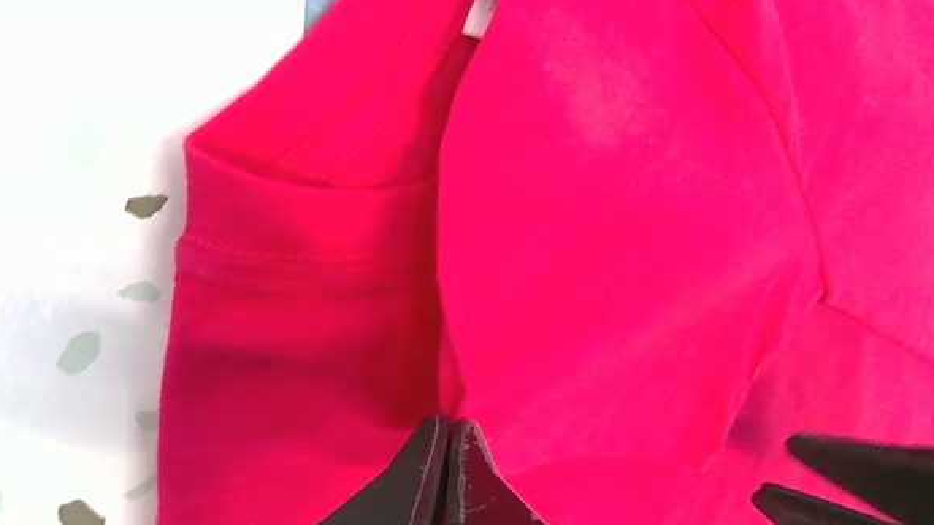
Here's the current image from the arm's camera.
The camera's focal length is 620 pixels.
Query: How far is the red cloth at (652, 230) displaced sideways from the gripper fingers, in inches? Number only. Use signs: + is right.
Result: 2.6
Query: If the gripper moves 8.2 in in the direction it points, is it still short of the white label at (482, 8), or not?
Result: no
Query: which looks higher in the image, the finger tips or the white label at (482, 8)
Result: the white label at (482, 8)
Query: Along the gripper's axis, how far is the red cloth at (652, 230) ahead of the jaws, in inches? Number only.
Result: 3.4
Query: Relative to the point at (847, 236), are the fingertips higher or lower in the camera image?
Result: lower
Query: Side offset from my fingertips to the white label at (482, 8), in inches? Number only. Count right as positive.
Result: 0.3
